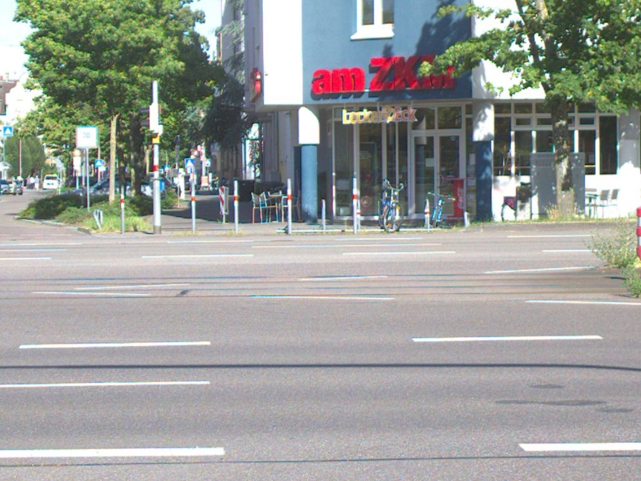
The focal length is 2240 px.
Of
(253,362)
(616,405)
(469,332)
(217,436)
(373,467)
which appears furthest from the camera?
(469,332)

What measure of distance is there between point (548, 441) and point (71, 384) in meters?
4.07

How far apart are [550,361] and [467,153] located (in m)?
46.8

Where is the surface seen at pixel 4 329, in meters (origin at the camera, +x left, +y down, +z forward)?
(2.65, 0.74, 18.82)

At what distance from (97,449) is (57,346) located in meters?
5.83

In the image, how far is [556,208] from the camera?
4731 cm

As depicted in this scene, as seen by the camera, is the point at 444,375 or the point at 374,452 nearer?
the point at 374,452

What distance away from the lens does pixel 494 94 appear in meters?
54.0

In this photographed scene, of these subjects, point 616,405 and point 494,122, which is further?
point 494,122

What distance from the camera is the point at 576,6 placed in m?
44.4

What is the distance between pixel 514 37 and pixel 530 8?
8.18 ft

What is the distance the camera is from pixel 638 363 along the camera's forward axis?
15.5 metres

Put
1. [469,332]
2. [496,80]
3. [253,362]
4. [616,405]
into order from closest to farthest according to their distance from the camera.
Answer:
[616,405], [253,362], [469,332], [496,80]

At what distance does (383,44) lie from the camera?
5581 cm

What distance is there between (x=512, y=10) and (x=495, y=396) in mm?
42164

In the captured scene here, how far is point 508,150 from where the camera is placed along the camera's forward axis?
2185 inches

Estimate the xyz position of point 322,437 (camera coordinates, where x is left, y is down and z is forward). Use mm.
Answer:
(-10, 1027, 11812)

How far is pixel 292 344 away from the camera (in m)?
17.3

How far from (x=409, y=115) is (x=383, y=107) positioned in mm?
864

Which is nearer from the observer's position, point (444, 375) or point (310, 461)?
point (310, 461)

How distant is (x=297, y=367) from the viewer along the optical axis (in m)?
15.2

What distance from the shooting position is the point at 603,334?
17.8 m

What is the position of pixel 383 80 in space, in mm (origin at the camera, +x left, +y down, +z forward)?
(-1571, -3970, 55911)
